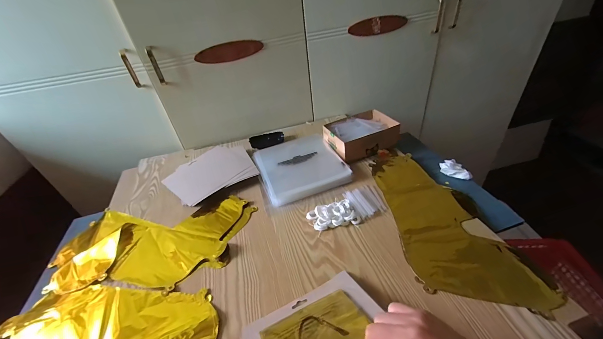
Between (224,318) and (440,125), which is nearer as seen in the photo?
(224,318)

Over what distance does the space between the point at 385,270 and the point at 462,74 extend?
1075mm

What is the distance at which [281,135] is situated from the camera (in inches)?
33.22

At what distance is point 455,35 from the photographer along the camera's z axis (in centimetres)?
105.5

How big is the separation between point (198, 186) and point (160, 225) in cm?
12.5

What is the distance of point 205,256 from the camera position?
1.696 feet

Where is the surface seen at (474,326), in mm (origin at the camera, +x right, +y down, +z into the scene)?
(256, 232, 377)

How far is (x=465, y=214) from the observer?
1.798 ft

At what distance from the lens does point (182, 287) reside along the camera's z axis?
1.564 ft

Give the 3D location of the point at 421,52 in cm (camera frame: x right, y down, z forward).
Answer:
(42.6, -41.7, 90.5)

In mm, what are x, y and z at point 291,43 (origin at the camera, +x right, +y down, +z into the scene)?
(-31, -391, 793)

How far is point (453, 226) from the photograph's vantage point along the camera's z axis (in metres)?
0.520

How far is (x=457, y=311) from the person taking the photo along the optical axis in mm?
396

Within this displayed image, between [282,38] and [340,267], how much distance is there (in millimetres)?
672

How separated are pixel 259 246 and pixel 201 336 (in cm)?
18.0

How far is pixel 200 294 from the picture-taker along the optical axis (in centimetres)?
46.0

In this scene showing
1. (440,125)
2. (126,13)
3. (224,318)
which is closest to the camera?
(224,318)

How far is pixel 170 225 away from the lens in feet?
1.980

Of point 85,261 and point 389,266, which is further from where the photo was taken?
point 85,261

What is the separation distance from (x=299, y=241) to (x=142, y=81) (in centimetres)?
63.8

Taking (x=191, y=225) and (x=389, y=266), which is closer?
(x=389, y=266)

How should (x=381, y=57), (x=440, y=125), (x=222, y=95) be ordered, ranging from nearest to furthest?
(x=222, y=95) < (x=381, y=57) < (x=440, y=125)

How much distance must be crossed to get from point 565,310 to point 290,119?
2.663ft
